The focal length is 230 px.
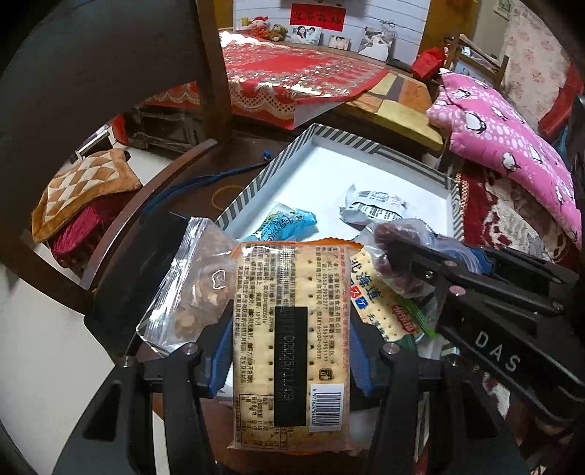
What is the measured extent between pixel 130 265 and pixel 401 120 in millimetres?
539

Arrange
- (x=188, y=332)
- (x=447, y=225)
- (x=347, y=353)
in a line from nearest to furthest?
(x=347, y=353) < (x=188, y=332) < (x=447, y=225)

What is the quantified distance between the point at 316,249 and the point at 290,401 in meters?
0.071

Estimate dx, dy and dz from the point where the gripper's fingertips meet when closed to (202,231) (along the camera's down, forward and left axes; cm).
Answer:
(-4.5, 2.2, 6.3)

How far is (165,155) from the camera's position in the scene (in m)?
0.945

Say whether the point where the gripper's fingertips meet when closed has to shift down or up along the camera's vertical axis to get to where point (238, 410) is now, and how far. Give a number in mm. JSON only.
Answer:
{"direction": "down", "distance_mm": 39}

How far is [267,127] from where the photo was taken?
22.33 inches

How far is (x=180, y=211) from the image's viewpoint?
239 mm

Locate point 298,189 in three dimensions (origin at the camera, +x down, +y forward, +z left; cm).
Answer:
(-6.7, 25.8, -0.9)

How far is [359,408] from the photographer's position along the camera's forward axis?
4.72 inches

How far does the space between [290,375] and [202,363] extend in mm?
38

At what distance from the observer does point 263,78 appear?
0.471 metres

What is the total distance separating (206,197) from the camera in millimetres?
252

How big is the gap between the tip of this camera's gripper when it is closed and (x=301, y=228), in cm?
9.5

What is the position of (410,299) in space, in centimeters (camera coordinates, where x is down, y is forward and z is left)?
(4.4, 16.1, -9.7)

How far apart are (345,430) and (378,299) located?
0.110 meters

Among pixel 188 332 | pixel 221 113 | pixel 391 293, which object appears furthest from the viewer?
pixel 221 113

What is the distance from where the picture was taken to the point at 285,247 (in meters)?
0.106

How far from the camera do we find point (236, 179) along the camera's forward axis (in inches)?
10.67

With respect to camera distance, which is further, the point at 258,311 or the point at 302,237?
the point at 302,237

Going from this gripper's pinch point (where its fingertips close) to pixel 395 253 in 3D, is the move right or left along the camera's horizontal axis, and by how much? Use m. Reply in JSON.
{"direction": "right", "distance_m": 0.064}

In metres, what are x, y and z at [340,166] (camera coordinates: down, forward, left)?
(-0.108, 0.287, -0.068)

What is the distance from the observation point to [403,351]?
0.071 meters

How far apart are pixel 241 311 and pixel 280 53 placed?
3.782 ft

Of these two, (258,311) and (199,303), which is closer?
(258,311)

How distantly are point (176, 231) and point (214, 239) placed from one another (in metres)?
0.088

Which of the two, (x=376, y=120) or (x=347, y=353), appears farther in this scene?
(x=376, y=120)
